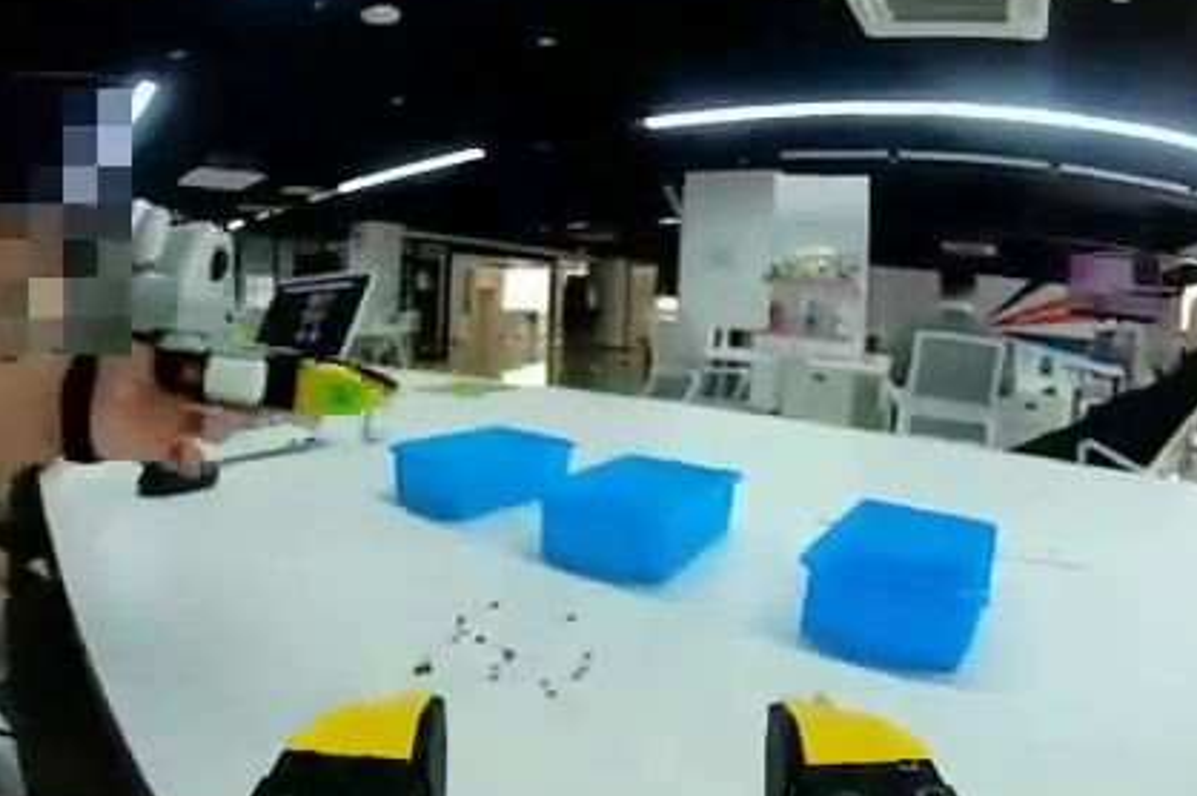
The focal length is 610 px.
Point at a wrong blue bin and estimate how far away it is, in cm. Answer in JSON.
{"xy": [465, 473], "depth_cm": 53.5}
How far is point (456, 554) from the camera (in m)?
0.461
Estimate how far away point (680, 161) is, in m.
4.468
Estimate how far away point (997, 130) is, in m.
3.253
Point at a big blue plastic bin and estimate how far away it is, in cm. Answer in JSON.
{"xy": [923, 594], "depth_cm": 30.2}
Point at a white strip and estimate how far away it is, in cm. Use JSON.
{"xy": [1032, 115], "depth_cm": 257.1}
